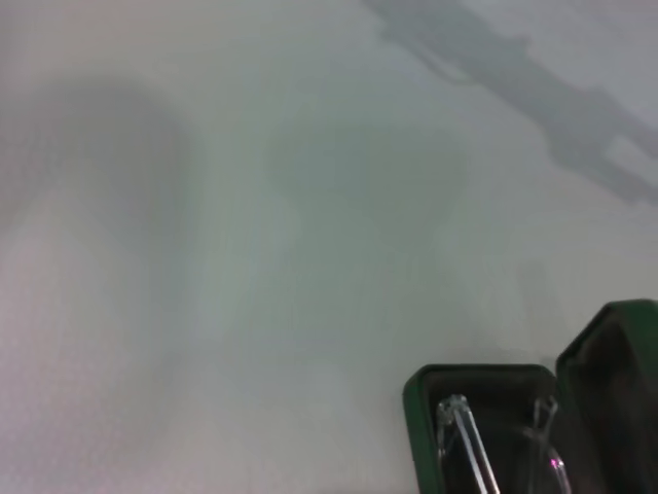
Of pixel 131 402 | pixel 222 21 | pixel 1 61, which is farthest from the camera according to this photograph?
pixel 222 21

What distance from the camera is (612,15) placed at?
0.485m

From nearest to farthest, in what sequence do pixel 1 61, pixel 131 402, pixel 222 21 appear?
pixel 131 402 → pixel 1 61 → pixel 222 21

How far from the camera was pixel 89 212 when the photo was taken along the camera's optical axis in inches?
9.81

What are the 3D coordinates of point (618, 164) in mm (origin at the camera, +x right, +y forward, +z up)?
(171, 381, 51)

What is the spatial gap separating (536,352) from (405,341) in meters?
0.064

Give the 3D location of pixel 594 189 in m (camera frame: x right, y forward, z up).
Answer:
(0.148, 0.360, 0.034)

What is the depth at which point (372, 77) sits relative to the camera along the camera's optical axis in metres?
0.353

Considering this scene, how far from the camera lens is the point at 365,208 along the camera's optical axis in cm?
29.6

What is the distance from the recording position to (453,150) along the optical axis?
1.117 ft

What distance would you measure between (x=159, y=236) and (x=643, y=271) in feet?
0.823

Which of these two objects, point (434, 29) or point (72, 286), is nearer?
point (72, 286)

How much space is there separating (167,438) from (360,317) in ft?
0.299

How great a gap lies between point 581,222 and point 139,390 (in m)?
0.245

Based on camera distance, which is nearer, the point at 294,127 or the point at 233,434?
the point at 233,434

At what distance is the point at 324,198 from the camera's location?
292 millimetres

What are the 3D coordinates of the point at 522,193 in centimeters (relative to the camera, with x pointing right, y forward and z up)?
(10.1, 33.8, 2.9)

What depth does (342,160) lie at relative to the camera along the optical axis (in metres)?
0.310

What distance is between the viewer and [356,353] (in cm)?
25.3

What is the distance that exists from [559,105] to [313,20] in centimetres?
16.4

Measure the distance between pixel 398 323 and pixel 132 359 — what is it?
4.29 inches

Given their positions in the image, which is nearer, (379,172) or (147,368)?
(147,368)

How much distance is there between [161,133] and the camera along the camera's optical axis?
0.281 meters
